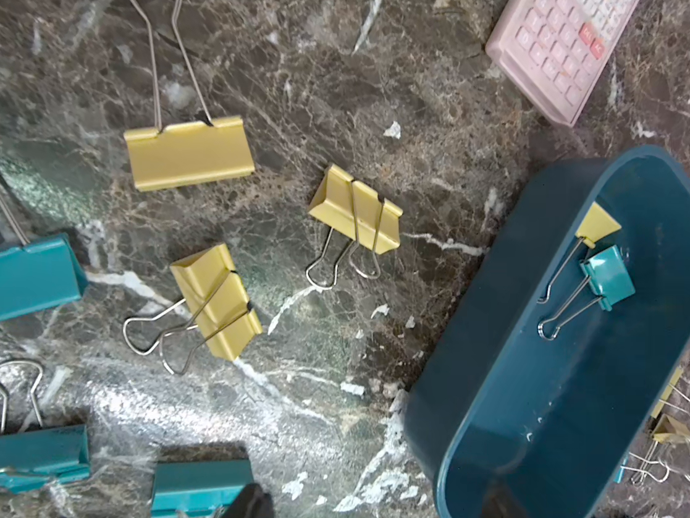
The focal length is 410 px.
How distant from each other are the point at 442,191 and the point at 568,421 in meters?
0.211

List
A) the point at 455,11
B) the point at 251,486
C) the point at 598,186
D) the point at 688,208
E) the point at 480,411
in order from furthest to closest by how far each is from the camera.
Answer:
the point at 480,411 > the point at 688,208 > the point at 455,11 > the point at 598,186 > the point at 251,486

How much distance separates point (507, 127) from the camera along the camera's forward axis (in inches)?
10.39

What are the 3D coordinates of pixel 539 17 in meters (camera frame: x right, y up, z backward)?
(0.113, 0.130, -0.236)

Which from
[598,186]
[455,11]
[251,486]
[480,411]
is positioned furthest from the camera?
[480,411]

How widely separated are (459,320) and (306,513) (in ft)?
0.515

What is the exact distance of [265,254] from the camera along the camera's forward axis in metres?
0.227

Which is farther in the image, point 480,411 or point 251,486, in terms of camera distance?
point 480,411

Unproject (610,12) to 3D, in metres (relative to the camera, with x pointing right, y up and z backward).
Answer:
(0.168, 0.145, -0.253)

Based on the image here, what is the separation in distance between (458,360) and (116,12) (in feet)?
0.760

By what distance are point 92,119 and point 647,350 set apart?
373 millimetres

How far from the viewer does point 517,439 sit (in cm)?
33.1

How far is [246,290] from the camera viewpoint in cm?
22.7

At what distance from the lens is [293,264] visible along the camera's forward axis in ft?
0.767

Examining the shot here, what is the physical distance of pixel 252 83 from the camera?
0.207 meters

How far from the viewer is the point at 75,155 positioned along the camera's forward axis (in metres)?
0.189

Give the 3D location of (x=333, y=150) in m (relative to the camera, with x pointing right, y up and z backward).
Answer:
(-0.005, 0.055, -0.228)

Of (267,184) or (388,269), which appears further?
(388,269)

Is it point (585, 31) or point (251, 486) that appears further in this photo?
point (585, 31)

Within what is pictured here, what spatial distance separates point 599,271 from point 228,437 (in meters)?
0.283

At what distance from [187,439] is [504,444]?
0.789ft

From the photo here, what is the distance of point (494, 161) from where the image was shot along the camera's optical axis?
266mm

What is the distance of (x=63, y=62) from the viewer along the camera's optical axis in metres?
0.180
